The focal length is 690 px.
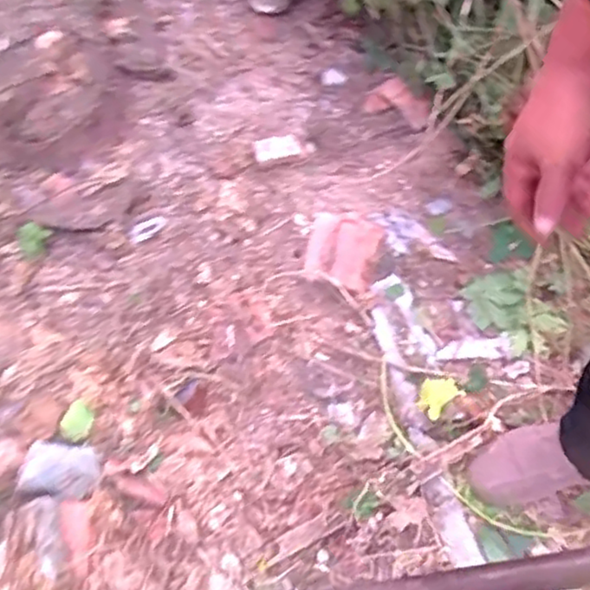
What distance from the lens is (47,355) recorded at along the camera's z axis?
1.09 metres

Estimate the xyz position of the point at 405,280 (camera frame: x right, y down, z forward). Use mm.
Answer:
(181, -24, 1129)

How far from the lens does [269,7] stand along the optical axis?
138.1cm

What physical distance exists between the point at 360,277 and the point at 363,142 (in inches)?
11.42

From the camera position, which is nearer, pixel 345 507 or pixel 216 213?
pixel 345 507

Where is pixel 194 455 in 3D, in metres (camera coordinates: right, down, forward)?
(-0.148, 0.235, 1.024)

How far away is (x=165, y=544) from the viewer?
95.2 centimetres

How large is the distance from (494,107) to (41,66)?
77.3 cm

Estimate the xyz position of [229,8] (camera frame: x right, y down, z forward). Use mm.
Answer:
(-134, -583, 1375)

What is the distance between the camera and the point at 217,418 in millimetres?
1052

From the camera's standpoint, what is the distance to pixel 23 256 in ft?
3.82

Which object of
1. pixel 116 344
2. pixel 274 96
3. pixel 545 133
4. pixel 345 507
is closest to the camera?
pixel 545 133

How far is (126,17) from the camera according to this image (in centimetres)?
135.9

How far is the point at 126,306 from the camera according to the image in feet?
3.75

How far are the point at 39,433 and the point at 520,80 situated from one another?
0.88 meters

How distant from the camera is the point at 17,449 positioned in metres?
1.01

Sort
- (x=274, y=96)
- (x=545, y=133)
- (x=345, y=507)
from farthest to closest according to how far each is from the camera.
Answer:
1. (x=274, y=96)
2. (x=345, y=507)
3. (x=545, y=133)

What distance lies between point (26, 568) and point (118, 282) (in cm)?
45.3

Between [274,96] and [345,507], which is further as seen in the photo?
[274,96]

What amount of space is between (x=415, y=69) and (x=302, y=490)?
2.468ft

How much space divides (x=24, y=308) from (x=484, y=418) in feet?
2.47

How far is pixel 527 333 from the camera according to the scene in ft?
3.51
